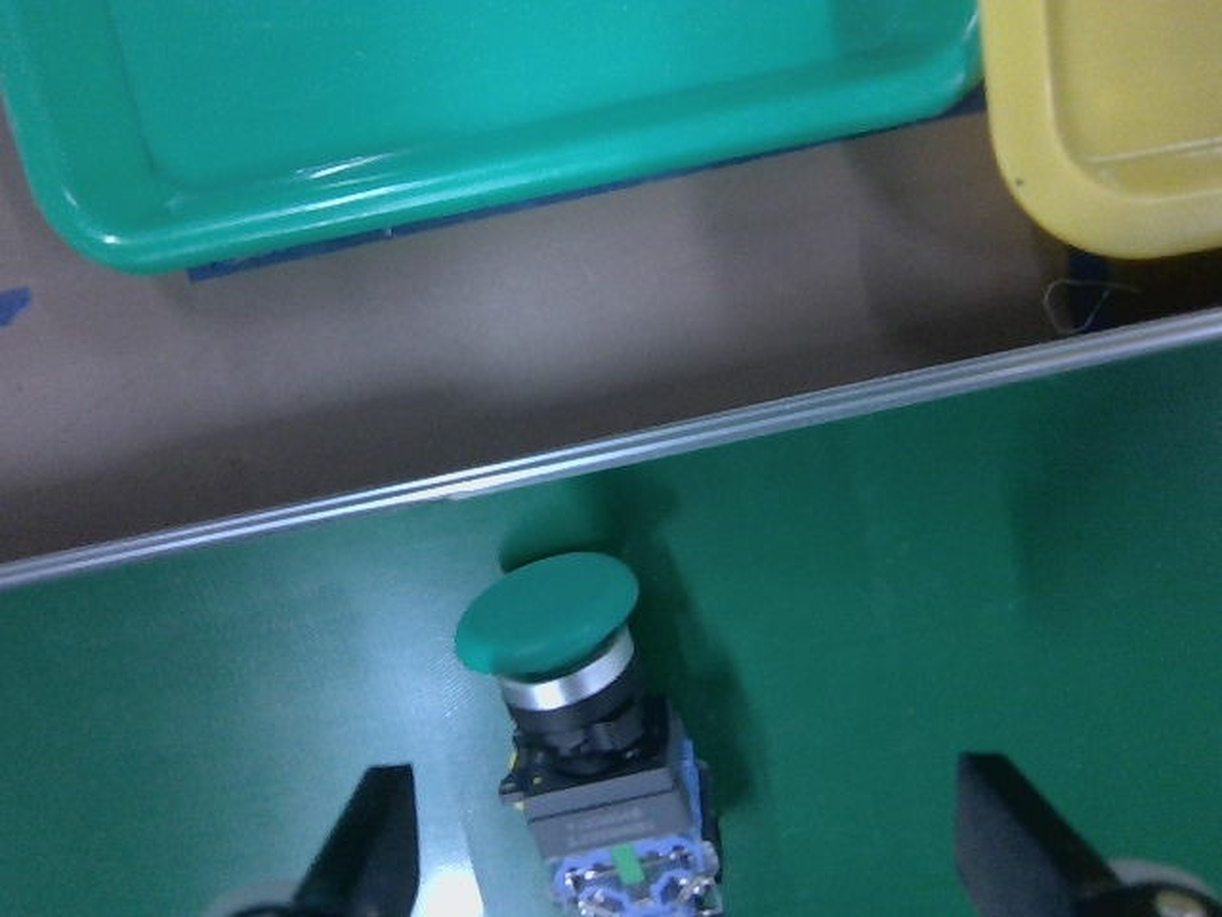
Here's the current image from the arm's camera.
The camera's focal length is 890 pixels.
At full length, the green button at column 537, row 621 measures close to four centimetres.
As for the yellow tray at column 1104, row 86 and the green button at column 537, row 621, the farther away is the yellow tray.
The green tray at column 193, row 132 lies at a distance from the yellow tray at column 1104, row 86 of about twenty-four centimetres.
